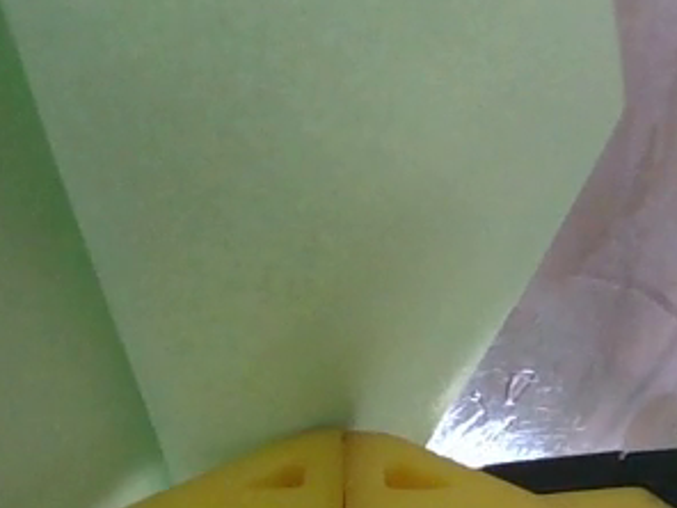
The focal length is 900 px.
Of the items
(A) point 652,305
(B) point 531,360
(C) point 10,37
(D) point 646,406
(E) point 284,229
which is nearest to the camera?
(C) point 10,37

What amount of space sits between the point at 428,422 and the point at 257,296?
0.114ft

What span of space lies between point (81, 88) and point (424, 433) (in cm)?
6.4

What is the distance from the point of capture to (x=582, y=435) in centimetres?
22.0

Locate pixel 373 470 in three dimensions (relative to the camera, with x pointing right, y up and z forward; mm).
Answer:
(3, -19, 83)

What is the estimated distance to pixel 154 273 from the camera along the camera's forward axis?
85 mm

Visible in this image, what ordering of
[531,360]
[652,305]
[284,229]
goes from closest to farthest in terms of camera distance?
[284,229] < [531,360] < [652,305]

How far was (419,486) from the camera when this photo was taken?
82mm

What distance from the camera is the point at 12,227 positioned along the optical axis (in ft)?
0.249

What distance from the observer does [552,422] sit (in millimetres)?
199

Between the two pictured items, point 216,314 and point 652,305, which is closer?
point 216,314

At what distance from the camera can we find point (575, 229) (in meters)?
0.172

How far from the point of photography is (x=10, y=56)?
2.72 inches

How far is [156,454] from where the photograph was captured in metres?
0.101

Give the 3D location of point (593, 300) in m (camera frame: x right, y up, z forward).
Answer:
(0.054, -0.010, 0.194)

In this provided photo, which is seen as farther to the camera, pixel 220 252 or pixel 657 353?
pixel 657 353

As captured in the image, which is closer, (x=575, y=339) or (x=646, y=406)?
(x=575, y=339)

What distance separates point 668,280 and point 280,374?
0.541 ft

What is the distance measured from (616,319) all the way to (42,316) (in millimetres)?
156

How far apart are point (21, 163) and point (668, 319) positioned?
208 mm

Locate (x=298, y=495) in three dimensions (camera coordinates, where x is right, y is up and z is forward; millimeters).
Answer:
(-3, -20, 78)

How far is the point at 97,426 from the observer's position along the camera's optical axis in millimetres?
92
